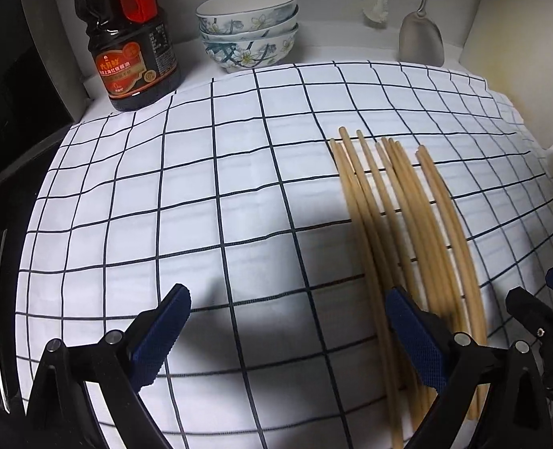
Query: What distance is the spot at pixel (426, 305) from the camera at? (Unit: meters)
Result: 0.130 meters
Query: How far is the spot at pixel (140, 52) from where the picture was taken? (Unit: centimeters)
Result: 18.1 centimeters
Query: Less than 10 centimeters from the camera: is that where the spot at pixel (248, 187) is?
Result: No
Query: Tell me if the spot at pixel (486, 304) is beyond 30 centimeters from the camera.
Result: No
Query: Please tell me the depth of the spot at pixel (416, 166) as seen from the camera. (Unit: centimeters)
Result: 18.6 centimeters
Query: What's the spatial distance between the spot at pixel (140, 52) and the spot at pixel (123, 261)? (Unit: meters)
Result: 0.212 meters
